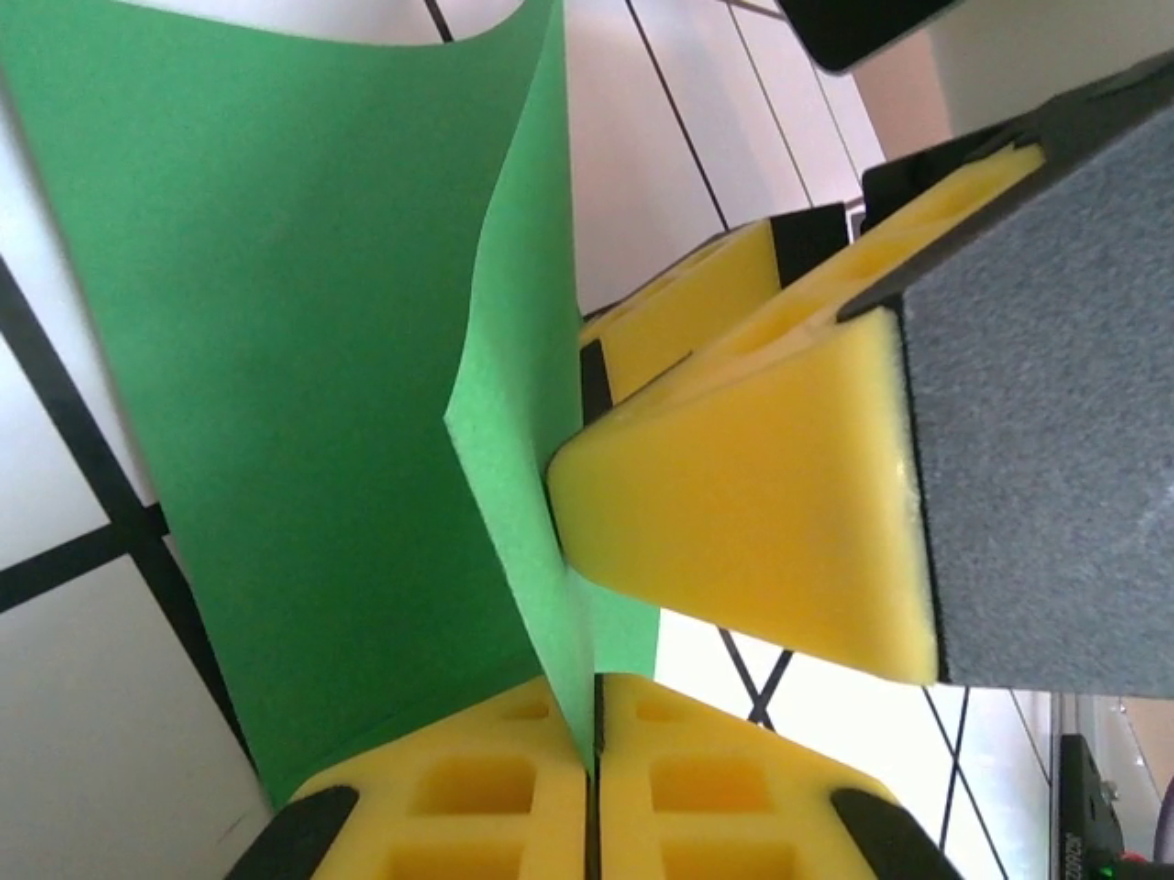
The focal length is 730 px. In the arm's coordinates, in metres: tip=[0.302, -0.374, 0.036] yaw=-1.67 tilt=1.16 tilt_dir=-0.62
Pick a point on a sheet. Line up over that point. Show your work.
Sheet: at (277, 367)
Spot straight below the gripper: (594, 708)
Error right in the image ≈ -0.040 m
Error up in the image ≈ 0.044 m
Image right, in the arm's axes = (cos(yaw), sin(yaw)) = (cos(-1.67), sin(-1.67)) = (-0.099, -0.995)
Image up, in the arm's axes = (-sin(yaw), cos(yaw)) = (0.995, -0.099)
Move = error right × image right + error up × image up = -0.040 × (-0.099, -0.995) + 0.044 × (0.995, -0.099) = (0.048, 0.035) m
Goal = tip + move = (0.302, -0.374) + (0.048, 0.035) = (0.350, -0.339) m
Distance to move = √(0.048² + 0.035²) = 0.059 m
Already lined up (within 0.02 m)? 0.059 ≥ 0.02, so no
